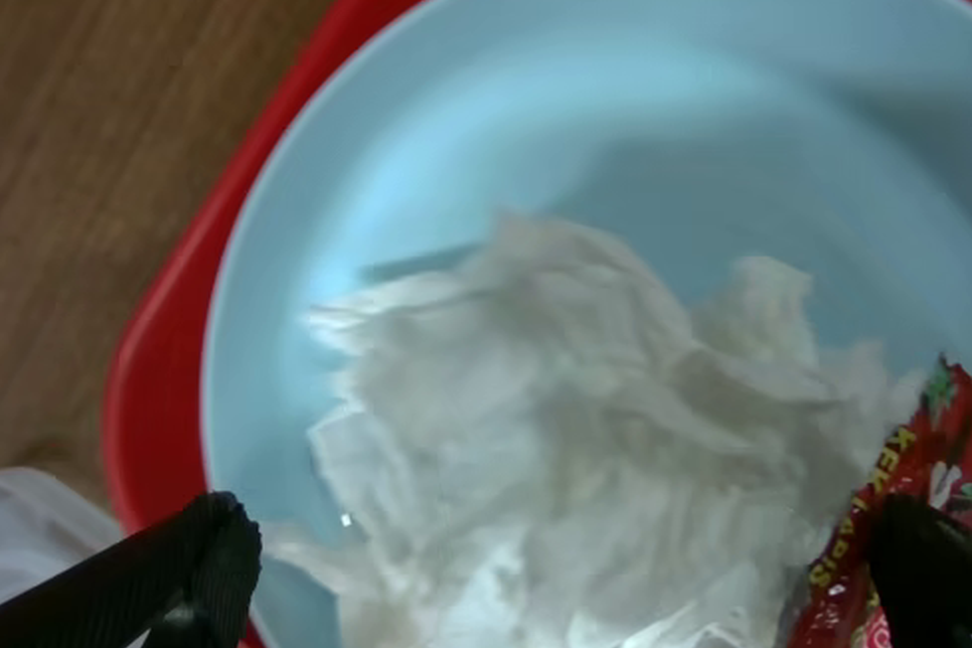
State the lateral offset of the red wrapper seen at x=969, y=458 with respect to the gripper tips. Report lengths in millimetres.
Right by 66 millimetres.
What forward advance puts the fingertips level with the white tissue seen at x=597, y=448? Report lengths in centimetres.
3.0 centimetres.
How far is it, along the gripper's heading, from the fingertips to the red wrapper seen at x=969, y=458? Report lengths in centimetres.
1.1 centimetres.
